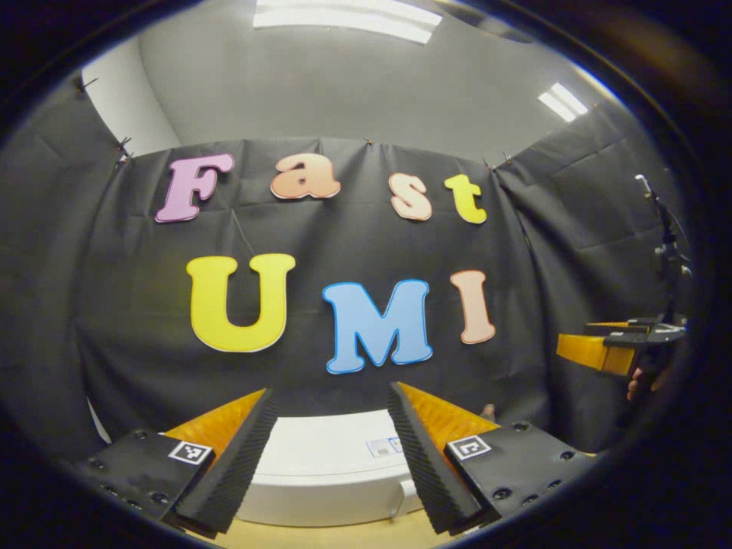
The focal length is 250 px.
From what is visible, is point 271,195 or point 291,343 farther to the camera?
point 271,195

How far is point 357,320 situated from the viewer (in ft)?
2.475

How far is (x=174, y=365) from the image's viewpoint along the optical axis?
0.505 meters

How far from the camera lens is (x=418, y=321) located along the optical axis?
2.656 feet

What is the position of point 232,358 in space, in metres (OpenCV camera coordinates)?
(-0.375, 0.279, 0.588)

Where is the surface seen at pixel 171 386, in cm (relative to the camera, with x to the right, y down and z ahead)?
(-56.0, 38.7, 47.8)

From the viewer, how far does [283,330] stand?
26.04 inches

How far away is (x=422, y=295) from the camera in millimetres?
838

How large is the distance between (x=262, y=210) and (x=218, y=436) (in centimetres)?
82.5

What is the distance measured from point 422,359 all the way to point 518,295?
22.31 inches

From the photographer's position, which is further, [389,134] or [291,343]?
[389,134]

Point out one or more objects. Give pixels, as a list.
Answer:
- microwave (325, 465)

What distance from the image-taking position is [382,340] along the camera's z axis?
0.759 metres

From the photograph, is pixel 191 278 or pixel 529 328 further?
pixel 529 328

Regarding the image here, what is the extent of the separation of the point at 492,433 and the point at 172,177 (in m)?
1.128

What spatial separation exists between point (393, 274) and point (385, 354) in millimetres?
307

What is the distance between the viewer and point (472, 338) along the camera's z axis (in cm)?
84.8

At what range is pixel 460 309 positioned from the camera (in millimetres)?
872
